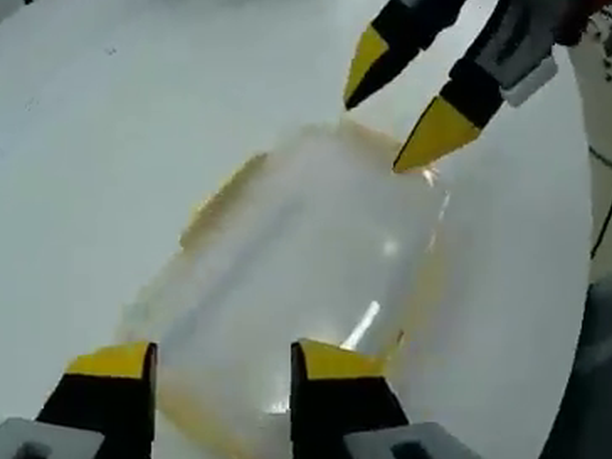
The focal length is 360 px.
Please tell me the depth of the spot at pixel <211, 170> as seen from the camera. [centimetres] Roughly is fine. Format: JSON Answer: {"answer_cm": 28}
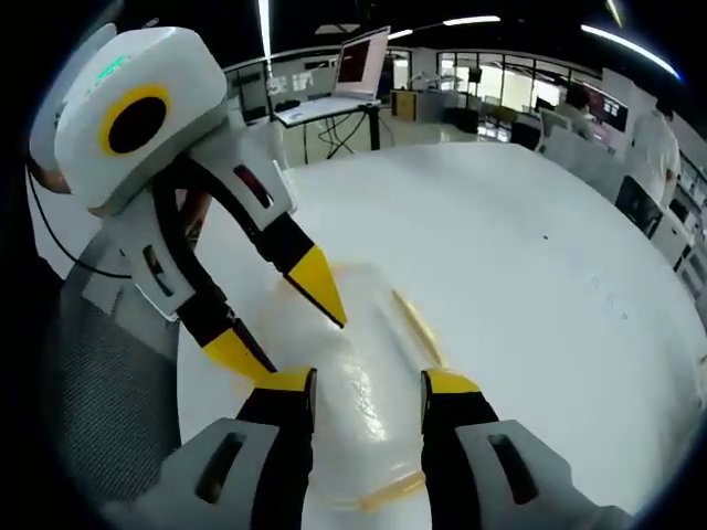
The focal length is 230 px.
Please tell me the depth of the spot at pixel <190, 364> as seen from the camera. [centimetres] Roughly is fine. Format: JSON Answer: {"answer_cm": 21}
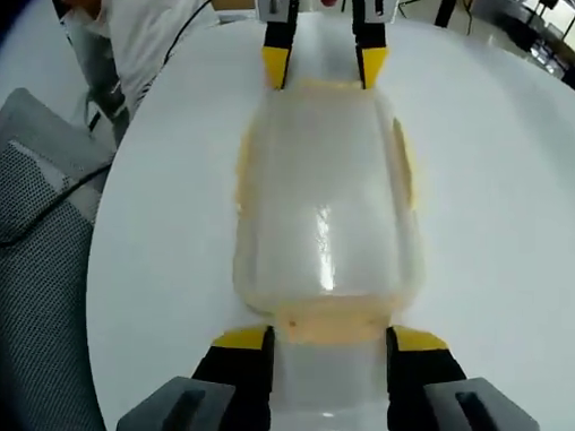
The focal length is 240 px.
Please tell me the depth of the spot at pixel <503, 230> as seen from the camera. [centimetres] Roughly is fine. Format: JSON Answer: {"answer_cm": 13}
